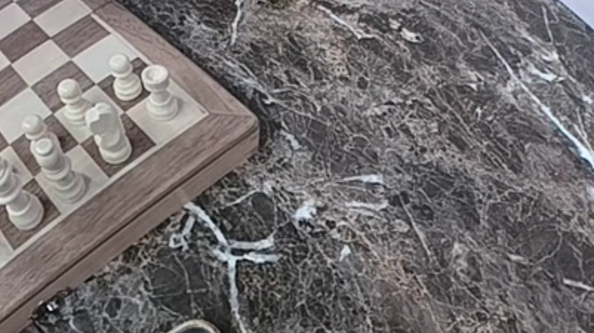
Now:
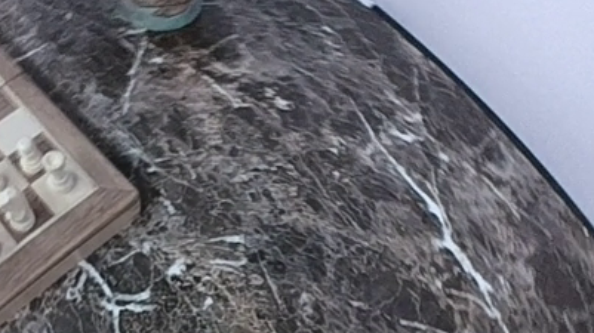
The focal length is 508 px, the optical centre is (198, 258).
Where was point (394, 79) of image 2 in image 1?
[524, 16]
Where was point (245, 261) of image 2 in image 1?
[386, 204]
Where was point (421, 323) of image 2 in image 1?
[585, 283]
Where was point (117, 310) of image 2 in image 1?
[233, 260]
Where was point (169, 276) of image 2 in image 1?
[297, 220]
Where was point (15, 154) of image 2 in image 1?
[107, 79]
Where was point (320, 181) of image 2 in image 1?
[462, 117]
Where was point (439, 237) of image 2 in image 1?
out of view
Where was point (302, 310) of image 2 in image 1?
[456, 263]
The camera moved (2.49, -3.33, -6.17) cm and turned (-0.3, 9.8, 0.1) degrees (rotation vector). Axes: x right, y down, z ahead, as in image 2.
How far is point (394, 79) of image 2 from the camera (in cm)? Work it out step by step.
Match in image 1: (524, 16)
Lens distortion: too large to triangulate
Depth ≈ 41.6 cm
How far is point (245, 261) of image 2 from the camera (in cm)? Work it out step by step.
Match in image 1: (386, 204)
Lens distortion: too large to triangulate
Depth ≈ 34.1 cm
